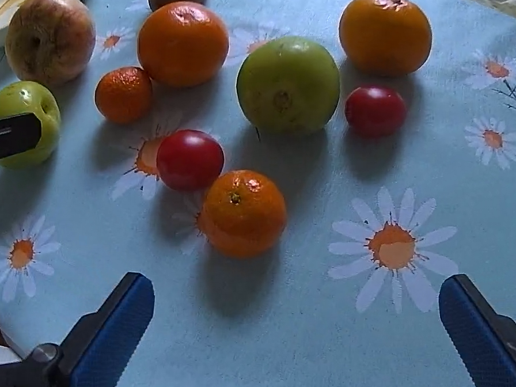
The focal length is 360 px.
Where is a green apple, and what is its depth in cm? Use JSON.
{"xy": [288, 83], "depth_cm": 16.0}
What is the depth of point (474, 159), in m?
0.19
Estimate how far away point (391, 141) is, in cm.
19.5
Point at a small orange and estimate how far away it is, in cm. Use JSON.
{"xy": [384, 31], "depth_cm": 18.6}
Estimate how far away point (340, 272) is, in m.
0.16
